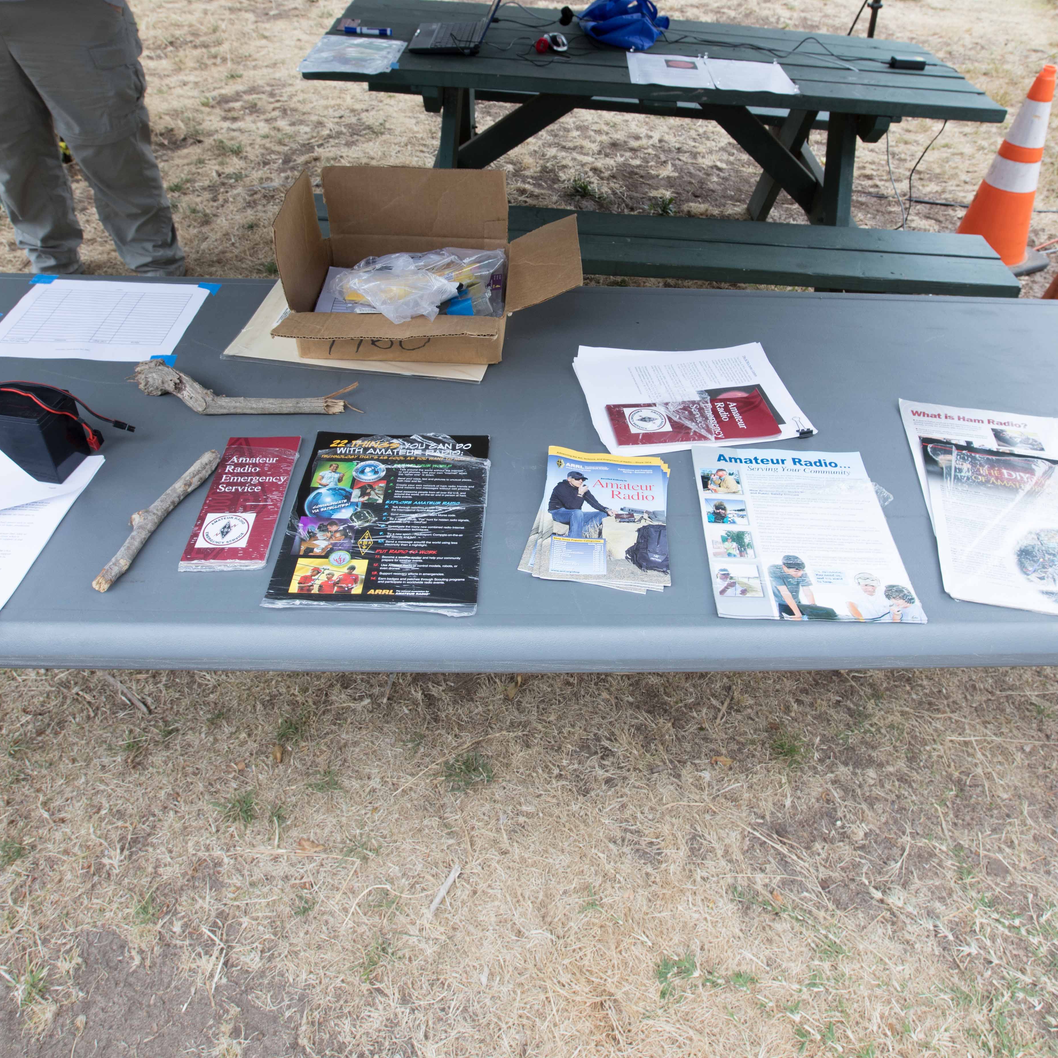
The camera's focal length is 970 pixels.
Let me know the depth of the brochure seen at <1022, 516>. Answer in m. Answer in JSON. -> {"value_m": 1.039}
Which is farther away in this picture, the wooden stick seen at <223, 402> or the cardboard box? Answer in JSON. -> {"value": "cardboard box"}
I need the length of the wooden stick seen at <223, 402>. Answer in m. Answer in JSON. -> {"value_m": 0.245}
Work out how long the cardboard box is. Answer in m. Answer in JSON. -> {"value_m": 0.396}
